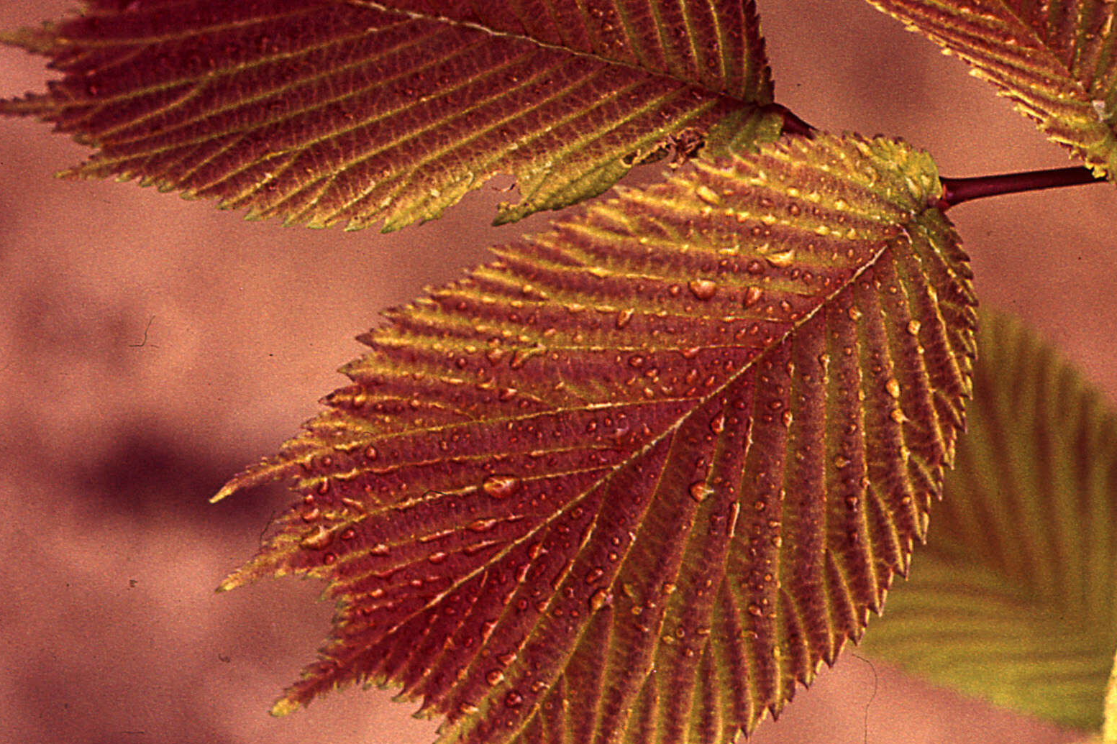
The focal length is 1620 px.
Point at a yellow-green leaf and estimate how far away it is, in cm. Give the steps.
Position in the image: (641, 466)
Endpoints: (286, 704), (943, 223)
Size in the image = sqrt((943 - 286)^2 + (704 - 223)^2) = 814 px
True size ≈ 10.3 cm
Depth = focal length * true size / size in the image = 1620 * 10.3 / 814 = 20.5 cm
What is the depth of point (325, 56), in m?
0.211
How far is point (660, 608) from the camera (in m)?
0.206
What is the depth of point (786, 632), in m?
0.208
